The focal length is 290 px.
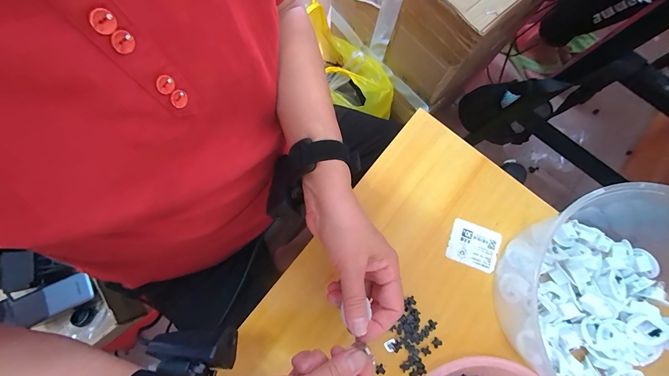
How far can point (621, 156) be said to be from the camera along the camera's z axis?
3.169 feet

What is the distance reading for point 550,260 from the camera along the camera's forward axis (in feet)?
1.073

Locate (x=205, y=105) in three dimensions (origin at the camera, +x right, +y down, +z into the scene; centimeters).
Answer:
(-10.3, -6.6, 23.1)

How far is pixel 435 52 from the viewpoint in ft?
1.730

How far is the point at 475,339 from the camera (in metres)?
0.325

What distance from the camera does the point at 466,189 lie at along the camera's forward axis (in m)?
0.359

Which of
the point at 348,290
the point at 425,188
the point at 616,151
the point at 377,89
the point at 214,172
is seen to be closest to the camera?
the point at 348,290

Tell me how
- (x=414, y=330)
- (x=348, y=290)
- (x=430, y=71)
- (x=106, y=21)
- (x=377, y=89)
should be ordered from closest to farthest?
(x=106, y=21)
(x=348, y=290)
(x=414, y=330)
(x=430, y=71)
(x=377, y=89)

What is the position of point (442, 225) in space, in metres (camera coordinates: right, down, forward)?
(0.131, 0.045, 0.351)

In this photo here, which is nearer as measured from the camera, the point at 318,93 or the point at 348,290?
the point at 348,290

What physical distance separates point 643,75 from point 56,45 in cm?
61.0

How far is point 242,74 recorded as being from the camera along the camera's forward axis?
0.810 feet

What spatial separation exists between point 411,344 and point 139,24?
367mm

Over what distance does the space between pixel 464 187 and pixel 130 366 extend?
1.217 feet

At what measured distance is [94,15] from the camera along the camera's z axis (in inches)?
6.08

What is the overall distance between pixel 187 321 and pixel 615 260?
1.696 feet

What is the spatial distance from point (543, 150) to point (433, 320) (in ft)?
2.426

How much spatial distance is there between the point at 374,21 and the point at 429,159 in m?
0.389

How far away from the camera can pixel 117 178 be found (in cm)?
20.4

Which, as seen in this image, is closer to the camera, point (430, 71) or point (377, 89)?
point (430, 71)

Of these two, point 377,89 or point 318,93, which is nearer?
point 318,93

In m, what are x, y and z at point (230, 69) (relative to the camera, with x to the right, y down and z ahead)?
(-0.084, -0.095, 0.233)

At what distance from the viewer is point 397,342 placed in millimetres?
321
